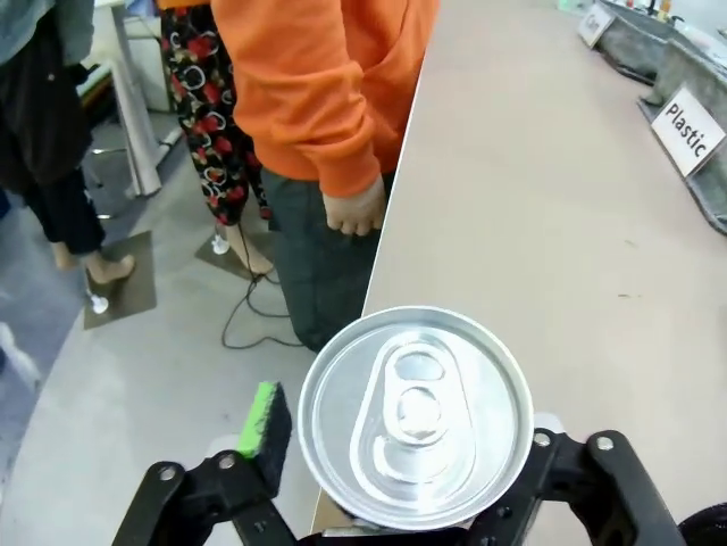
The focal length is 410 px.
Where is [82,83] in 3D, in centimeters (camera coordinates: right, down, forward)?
(-121.4, -84.1, 132.8)

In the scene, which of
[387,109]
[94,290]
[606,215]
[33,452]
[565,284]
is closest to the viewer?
[565,284]

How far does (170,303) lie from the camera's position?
50.03 inches

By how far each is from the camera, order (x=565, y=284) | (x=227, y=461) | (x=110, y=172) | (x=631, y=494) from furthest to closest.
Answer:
1. (x=110, y=172)
2. (x=565, y=284)
3. (x=227, y=461)
4. (x=631, y=494)

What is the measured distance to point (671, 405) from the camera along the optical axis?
194mm

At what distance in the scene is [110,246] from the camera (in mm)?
1416

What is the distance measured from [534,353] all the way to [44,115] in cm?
106.8

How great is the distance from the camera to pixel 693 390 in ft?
0.653

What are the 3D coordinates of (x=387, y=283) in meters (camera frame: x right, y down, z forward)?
(0.014, 0.003, 0.246)

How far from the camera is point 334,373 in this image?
0.333ft

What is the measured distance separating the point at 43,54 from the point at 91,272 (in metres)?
0.775

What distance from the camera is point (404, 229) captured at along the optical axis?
0.901 feet

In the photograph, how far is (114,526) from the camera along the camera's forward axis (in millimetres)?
820

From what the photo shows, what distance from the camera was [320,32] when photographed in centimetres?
34.3

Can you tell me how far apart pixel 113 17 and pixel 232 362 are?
139.3 cm

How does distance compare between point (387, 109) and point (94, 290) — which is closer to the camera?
point (387, 109)

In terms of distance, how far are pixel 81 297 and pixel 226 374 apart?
0.695 m

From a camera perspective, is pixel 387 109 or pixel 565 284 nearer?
pixel 565 284

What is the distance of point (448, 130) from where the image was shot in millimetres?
356

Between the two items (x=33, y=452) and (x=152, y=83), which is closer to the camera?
(x=33, y=452)

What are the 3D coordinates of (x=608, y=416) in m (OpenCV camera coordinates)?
(0.136, 0.076, 0.193)

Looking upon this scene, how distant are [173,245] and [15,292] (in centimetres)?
77.0

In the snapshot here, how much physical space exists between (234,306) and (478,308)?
1.148 m
